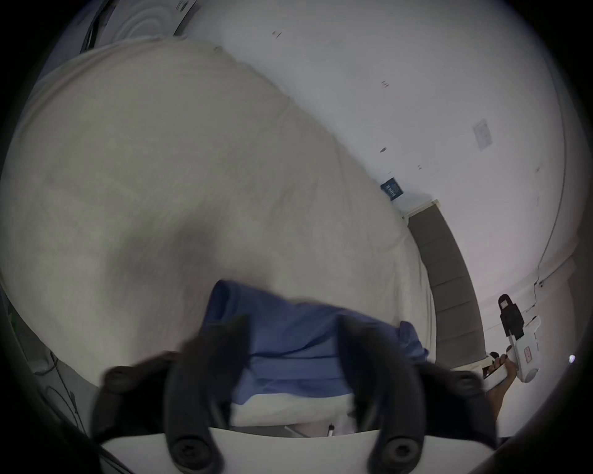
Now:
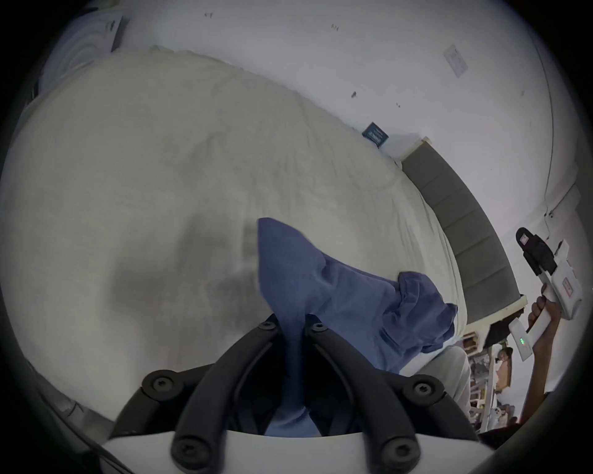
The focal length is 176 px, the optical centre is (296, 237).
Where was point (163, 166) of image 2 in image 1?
[251, 216]
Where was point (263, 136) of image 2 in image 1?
[315, 197]
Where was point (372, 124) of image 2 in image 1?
[392, 179]
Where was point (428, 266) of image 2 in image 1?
[412, 318]
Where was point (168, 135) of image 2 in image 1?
[250, 182]
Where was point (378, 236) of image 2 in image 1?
[378, 291]
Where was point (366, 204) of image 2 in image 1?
[375, 264]
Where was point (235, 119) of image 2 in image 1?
[297, 175]
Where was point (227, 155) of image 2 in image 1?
[293, 215]
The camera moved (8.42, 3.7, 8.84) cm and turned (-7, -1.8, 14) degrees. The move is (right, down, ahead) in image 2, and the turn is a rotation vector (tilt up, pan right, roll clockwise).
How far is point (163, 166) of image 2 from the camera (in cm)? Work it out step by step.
Match in image 1: (251, 216)
Lens distortion: too large to triangulate
Depth: about 15.0 cm
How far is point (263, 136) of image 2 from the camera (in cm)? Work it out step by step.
Match in image 1: (315, 197)
Lens distortion: too large to triangulate
Depth: about 27.7 cm
